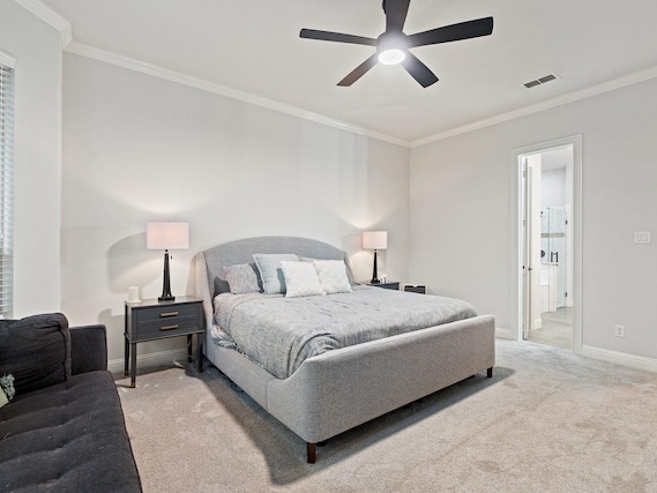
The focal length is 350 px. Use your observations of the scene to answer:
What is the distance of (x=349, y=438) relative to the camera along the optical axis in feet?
6.99

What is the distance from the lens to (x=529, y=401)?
8.47 feet

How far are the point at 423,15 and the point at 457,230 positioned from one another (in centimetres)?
302

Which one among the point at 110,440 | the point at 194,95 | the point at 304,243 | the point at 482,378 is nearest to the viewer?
the point at 110,440

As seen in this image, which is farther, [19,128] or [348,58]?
[348,58]

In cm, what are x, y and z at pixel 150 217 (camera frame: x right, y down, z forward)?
(-168, -27, 340)

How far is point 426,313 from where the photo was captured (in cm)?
272

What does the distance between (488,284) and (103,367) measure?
4.18 m

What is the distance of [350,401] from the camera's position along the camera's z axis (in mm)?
2048

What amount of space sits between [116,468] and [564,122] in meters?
4.71

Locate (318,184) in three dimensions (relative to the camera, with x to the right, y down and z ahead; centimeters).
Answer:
(-13, -81, 457)

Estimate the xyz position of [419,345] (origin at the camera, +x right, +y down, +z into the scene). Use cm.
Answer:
(64, 69, 243)

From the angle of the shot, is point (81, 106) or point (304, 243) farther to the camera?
point (304, 243)

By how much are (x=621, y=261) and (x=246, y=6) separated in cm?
401

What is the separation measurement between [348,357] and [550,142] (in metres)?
3.54

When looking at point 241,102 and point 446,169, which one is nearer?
point 241,102

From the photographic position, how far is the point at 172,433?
2.20 m

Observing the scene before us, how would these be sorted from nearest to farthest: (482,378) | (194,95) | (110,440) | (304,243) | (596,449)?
(110,440) < (596,449) < (482,378) < (194,95) < (304,243)

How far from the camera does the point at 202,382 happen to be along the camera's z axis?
298 centimetres

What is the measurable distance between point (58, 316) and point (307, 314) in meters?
1.44

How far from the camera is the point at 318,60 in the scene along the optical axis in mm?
3148

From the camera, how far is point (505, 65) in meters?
3.16

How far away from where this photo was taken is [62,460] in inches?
46.8
